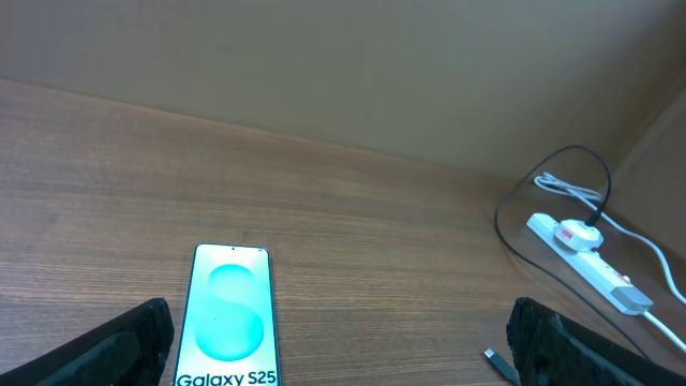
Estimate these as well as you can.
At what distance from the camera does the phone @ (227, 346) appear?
The distance from the camera to the phone is 0.25 m.
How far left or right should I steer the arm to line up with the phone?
Lining my fingers up with the phone takes a sideways move of 0.08 m left.
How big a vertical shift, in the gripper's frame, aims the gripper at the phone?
In the tool frame, the up-or-down offset from the tool line to the phone is 0.14 m down.
